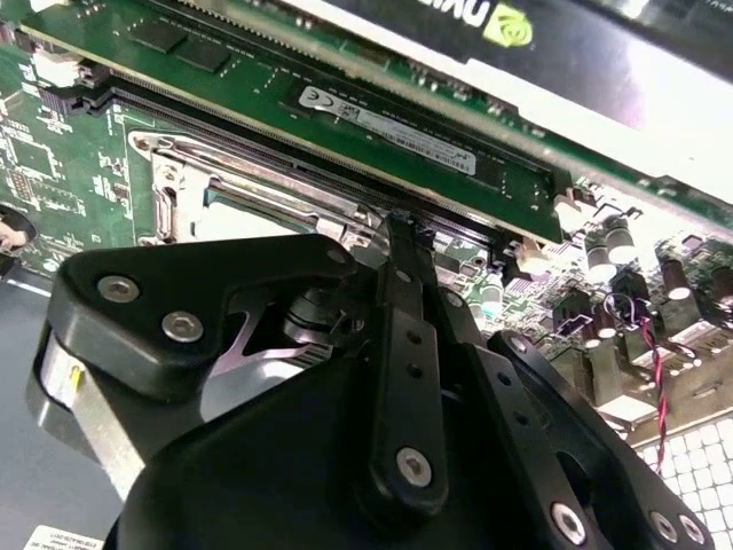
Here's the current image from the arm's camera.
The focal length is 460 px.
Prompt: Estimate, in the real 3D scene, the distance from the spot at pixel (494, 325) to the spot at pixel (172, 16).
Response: 15.5 centimeters.

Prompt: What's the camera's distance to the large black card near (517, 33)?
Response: 4.6 centimeters.

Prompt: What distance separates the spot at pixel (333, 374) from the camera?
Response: 8.2 centimeters.

